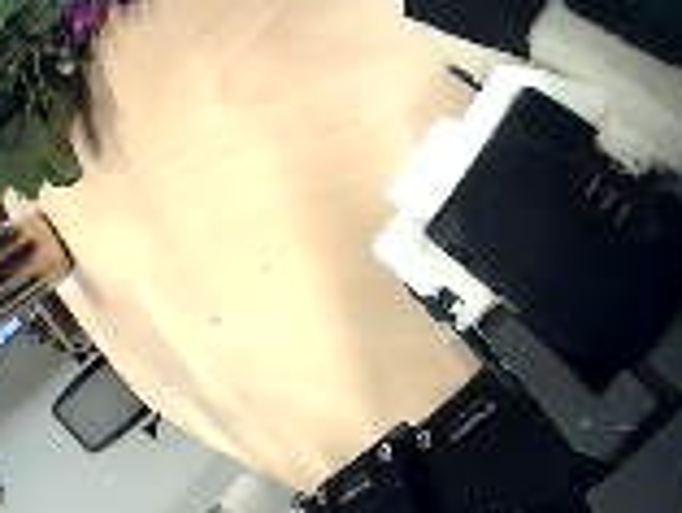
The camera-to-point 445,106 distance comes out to 8 centimetres.
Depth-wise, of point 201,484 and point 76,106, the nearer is point 76,106.
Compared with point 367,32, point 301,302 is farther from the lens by 7 centimetres.
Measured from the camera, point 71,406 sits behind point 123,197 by 122 centimetres.
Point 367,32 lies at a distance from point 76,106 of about 19 centimetres.
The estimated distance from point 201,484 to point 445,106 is 241 centimetres.
